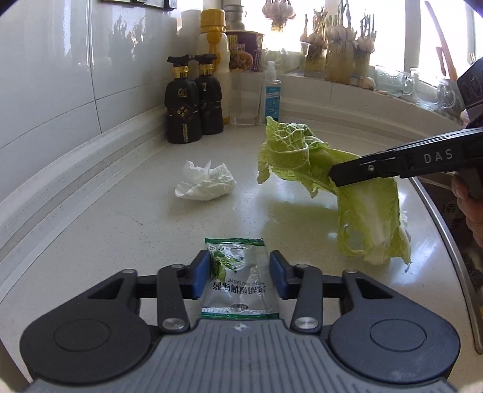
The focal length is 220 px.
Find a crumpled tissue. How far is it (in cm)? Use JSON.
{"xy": [205, 181], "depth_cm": 20.4}
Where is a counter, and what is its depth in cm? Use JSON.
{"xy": [120, 218], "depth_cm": 19.1}
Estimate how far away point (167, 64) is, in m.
0.32
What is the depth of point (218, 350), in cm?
4.6
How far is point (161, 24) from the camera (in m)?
0.27
